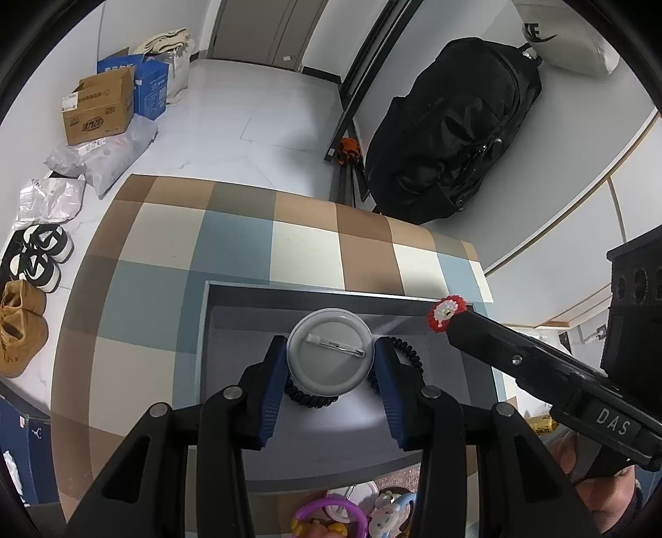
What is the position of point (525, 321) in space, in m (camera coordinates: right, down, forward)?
(0.755, 0.151, 0.769)

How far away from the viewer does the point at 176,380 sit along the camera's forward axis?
0.432 feet

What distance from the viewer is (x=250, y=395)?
76mm

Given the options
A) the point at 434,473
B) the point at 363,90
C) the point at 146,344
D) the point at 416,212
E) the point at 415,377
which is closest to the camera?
the point at 434,473

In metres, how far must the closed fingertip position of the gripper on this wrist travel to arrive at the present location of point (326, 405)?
0.054

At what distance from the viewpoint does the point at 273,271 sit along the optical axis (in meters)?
0.199

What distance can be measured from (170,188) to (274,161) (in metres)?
0.829

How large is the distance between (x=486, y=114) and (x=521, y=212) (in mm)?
176

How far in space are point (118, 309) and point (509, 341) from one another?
0.233m

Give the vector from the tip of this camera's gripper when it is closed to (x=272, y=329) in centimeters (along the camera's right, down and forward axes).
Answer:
(-3.9, -0.3, 3.6)

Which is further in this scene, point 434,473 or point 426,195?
point 426,195

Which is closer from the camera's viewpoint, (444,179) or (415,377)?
(415,377)

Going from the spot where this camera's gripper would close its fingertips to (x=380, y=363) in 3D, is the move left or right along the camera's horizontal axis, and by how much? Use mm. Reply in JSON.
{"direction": "right", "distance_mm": 22}

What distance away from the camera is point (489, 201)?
40.9cm

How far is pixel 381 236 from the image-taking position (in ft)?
0.873

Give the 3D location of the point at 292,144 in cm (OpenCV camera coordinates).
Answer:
(-17.0, -62.2, 102.7)

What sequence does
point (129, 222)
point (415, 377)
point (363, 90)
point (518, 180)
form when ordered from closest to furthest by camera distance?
point (415, 377), point (129, 222), point (518, 180), point (363, 90)

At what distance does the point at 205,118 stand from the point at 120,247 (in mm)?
1158

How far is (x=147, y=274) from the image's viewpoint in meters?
0.154

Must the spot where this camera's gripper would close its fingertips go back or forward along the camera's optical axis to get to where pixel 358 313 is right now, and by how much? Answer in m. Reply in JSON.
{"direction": "forward", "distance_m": 0.029}

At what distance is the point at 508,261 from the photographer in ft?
1.288

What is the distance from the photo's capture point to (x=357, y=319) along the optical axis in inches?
4.57

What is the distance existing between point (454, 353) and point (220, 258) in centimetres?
20.0

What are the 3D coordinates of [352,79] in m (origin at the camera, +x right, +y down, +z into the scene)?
(0.177, -1.597, 1.539)

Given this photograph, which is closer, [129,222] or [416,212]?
[129,222]

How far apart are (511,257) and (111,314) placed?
555 mm

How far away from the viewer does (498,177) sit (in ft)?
1.251
